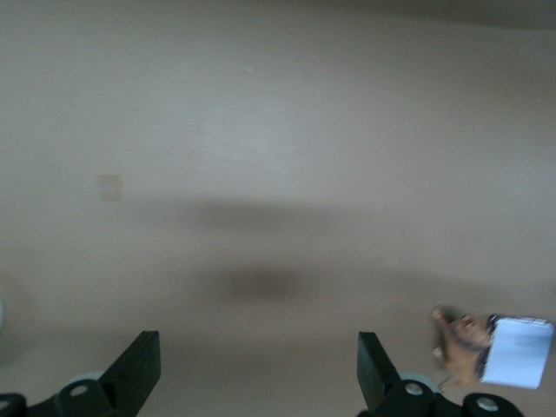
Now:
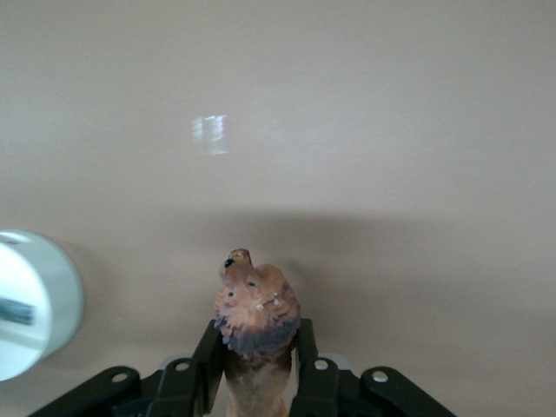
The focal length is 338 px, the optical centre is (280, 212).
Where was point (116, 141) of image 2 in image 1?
[38, 192]
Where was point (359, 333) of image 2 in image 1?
[225, 327]
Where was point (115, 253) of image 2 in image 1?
[37, 276]
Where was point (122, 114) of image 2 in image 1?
[43, 171]
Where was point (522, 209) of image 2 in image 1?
[328, 243]
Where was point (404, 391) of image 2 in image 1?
on the gripper
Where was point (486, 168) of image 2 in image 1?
[305, 216]
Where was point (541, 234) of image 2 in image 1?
[340, 258]
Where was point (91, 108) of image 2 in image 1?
[15, 166]
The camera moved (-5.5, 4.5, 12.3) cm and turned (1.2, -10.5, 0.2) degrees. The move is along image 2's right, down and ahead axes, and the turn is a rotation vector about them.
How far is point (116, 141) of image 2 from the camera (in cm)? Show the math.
In image 1: (38, 192)
Lens distortion: small
Corrected for the turn = (38, 192) rotated by (-1.2, 10.5, -0.2) degrees = (122, 201)
Disparity in y = 201 - 141 = 60 px
Pixels from centre = 201 - 212 = -11 px
Depth = (focal length * move down - pixels from centre * move ahead) / disparity = (338 * 4.5 - (-11) * 12.3) / 60 = (1521 - (-135.3)) / 60 = 1656.3 / 60 = 27.6 cm
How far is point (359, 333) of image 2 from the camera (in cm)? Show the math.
In image 1: (225, 327)
Lens distortion: small
Corrected for the turn = (225, 327) rotated by (-1.2, 10.5, -0.2) degrees = (288, 334)
Disparity in x = 288 - 359 = -71 px
Pixels from centre = 288 - 280 = 8 px
Depth = (focal length * move right - pixels from centre * move ahead) / disparity = (338 * (-5.5) - 8 * 12.3) / (-71) = (-1859 - 98.4) / (-71) = -1957.4 / (-71) = 27.6 cm
